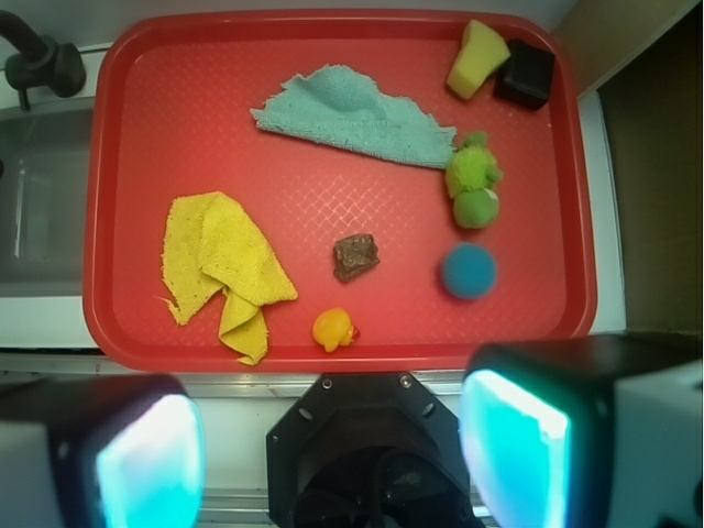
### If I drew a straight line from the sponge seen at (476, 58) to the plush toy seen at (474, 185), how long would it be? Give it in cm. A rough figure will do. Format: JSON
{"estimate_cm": 11}

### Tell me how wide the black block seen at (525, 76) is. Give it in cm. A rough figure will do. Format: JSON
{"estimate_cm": 4}

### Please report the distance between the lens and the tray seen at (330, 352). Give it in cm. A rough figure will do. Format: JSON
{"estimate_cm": 28}

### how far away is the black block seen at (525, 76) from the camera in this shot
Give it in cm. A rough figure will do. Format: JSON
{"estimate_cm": 29}

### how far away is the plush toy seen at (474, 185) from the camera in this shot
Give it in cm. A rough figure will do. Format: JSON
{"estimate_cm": 27}

